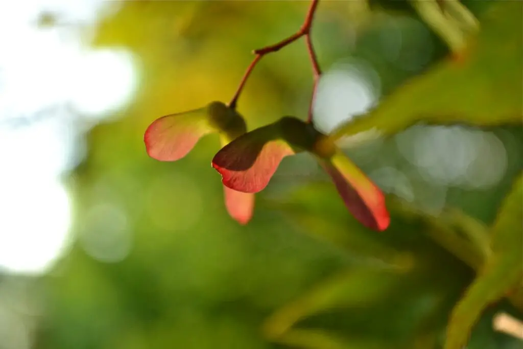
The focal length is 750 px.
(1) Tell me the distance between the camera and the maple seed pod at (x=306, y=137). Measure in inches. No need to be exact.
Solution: 4 inches
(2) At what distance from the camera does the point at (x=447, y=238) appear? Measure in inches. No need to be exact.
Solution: 7 inches
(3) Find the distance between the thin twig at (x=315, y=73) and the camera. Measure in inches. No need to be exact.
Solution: 5 inches
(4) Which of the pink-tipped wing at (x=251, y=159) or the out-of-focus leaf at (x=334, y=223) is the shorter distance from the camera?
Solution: the pink-tipped wing
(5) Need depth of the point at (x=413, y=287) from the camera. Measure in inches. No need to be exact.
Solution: 7 inches
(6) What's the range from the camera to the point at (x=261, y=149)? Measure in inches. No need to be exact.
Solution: 4 inches
